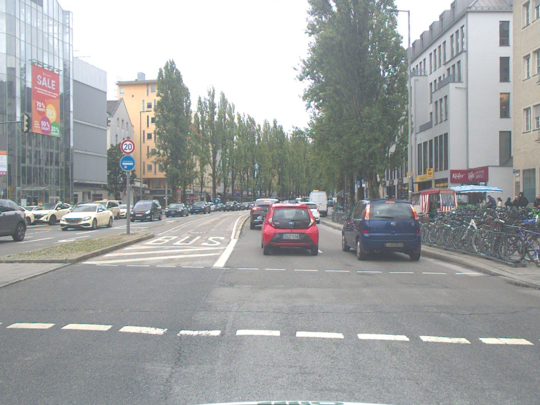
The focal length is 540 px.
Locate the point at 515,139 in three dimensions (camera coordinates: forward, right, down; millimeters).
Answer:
(44001, 19833, -4859)

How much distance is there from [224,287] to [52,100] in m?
56.8

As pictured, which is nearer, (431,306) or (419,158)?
(431,306)

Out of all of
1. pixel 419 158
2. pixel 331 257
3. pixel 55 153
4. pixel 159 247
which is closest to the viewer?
pixel 331 257

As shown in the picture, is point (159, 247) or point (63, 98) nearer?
point (159, 247)

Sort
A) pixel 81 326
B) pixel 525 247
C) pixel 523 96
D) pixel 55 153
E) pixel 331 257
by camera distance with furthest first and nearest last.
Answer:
pixel 55 153 > pixel 523 96 > pixel 331 257 > pixel 525 247 > pixel 81 326

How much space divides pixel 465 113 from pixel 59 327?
52.5 metres

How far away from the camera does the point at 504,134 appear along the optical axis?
53.4 m

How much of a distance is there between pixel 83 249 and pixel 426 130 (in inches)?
2052

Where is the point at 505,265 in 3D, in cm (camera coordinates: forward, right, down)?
(1268, 549, 139)

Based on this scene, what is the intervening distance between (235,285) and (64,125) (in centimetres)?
5794

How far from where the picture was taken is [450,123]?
176 feet

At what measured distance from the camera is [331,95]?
52.0 meters

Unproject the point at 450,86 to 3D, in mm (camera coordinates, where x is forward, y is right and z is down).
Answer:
(53571, 17786, -10929)

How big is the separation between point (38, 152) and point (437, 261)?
5280cm

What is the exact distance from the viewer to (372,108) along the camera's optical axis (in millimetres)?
46330

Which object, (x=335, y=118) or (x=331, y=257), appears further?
(x=335, y=118)

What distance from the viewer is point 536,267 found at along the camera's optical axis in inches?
481

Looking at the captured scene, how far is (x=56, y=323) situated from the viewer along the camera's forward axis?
22.9 ft

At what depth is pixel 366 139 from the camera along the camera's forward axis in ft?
162

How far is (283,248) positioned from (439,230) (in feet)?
17.0

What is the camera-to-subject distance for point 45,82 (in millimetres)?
58905

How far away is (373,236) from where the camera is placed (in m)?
14.0
